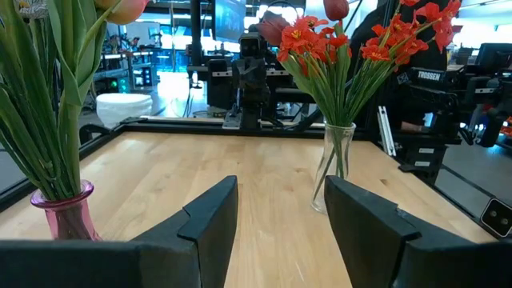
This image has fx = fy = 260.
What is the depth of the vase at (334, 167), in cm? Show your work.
Physical size: about 4.6 cm
Edge pixels: (319, 164), (348, 170)
Size in the image = sqrt((348 - 319)^2 + (170 - 164)^2) = 30 px
Depth = focal length * physical size / size in the image = 260 * 4.6 / 30 = 39.9 cm
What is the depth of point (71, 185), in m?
0.190
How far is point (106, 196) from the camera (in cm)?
44.2
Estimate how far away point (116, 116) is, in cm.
248.2
